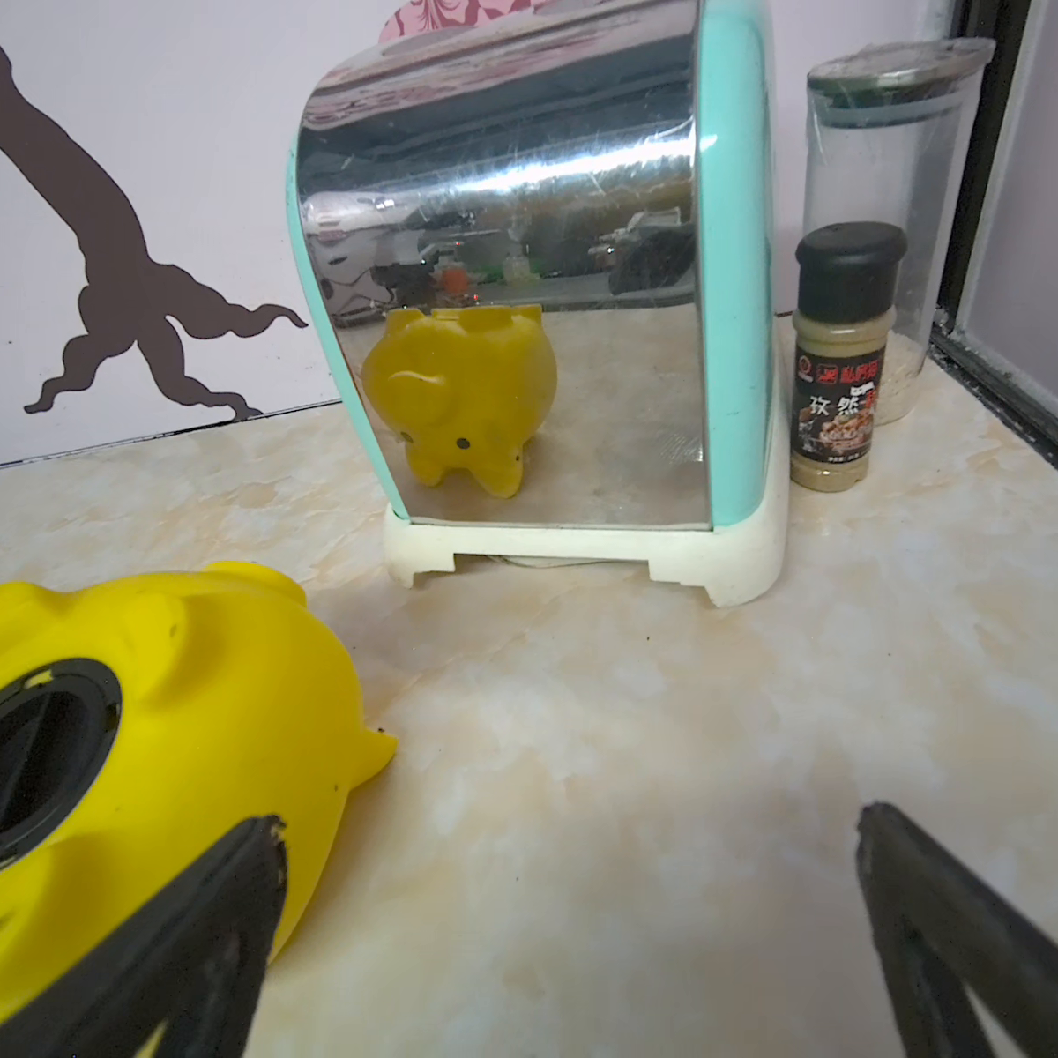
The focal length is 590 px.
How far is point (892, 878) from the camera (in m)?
0.092
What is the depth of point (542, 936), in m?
0.174
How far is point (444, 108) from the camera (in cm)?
18.4
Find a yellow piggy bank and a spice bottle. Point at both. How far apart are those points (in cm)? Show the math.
Yellow piggy bank: pixel (457, 376), depth: about 21.5 cm
Spice bottle: pixel (850, 255), depth: about 23.6 cm
Gap in the image plane: about 16.1 cm
Depth gap = 23.6 - 21.5 = 2.1 cm
Straight-line distance = sqrt(gap in the image plane^2 + depth gap^2) = sqrt(16.1^2 + 2.1^2) = 16.2 cm
